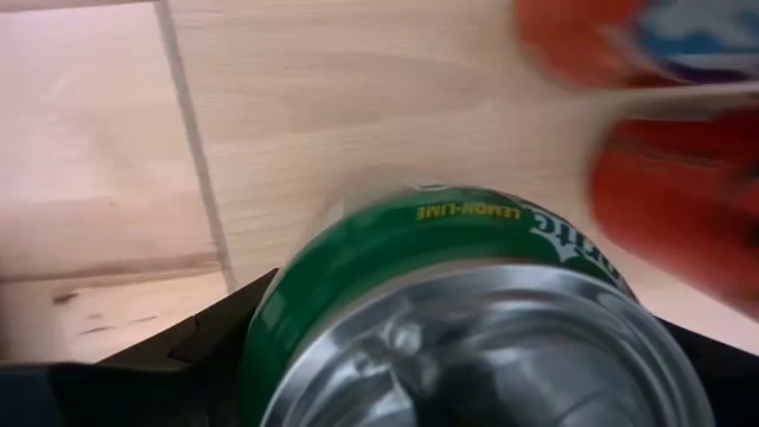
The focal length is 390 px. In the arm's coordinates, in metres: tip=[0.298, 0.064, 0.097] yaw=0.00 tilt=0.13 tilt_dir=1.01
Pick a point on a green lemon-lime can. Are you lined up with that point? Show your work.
Green lemon-lime can: at (461, 295)
Going straight down, the gripper lands at: (414, 280)
Error right in the image ≈ -0.002 m
Error up in the image ≈ 0.020 m, ignoring height (the point only appears below the landing spot because of the viewpoint)
Image right, in the arm's axes = (cos(yaw), sin(yaw)) = (cos(0.00), sin(0.00)) = (1.000, 0.000)
Image up, in the arm's axes = (-sin(yaw), cos(yaw)) = (0.000, 1.000)
Move = error right × image right + error up × image up = -0.002 × (1.000, 0.000) + 0.020 × (0.000, 1.000) = (-0.002, 0.020) m
New position = tip + move = (0.298, 0.064) + (-0.002, 0.020) = (0.296, 0.084) m
Distance to move = √((-0.002)² + 0.020²) = 0.02010 m
Lined up (within 0.02 m)? 0.02010 ≥ 0.02, so no
